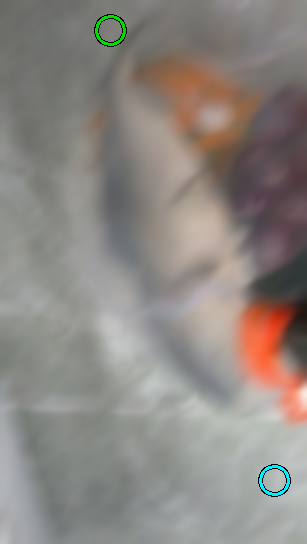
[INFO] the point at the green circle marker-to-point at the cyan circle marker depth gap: 5.5 inches
